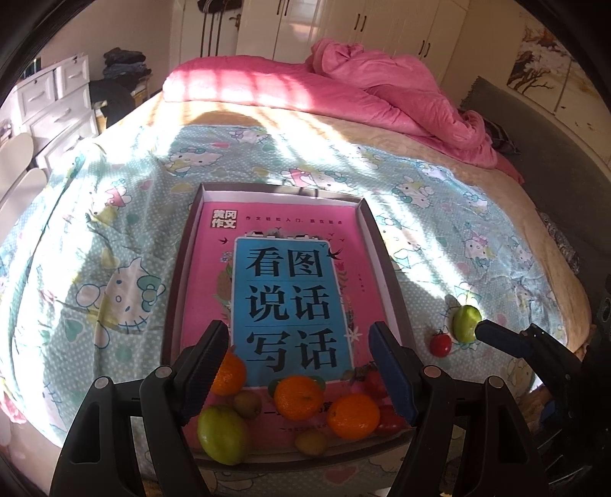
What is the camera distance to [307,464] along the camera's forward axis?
0.131 metres

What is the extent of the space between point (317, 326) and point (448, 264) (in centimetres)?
25.6

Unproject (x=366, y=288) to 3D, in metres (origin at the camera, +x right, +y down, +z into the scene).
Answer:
(0.074, 0.030, 0.262)

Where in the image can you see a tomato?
[440, 344]

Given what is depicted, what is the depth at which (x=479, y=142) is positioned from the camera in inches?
24.71

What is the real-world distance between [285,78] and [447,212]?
2.033ft

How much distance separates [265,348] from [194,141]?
40.4 centimetres

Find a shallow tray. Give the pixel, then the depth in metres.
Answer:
(283, 191), 0.298 metres

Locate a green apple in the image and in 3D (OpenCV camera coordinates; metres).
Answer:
(223, 434), at (-0.053, 0.118, 0.123)

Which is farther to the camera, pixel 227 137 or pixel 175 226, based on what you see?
pixel 227 137

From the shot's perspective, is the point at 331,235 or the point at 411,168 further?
the point at 411,168

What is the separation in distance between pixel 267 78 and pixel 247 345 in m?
0.747

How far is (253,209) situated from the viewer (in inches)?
11.59

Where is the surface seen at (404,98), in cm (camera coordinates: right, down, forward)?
(35.7, -56.1, 61.1)

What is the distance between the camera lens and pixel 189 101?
556mm

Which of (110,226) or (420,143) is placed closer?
(110,226)

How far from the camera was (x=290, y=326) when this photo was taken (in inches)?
8.59

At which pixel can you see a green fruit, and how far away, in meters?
(467, 323), 0.243 meters

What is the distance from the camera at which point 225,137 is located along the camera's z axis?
0.411 m

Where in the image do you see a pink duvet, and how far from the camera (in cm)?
[382, 92], 67.4 cm

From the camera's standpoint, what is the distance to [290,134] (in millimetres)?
470

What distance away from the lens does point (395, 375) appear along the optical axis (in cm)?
7.9
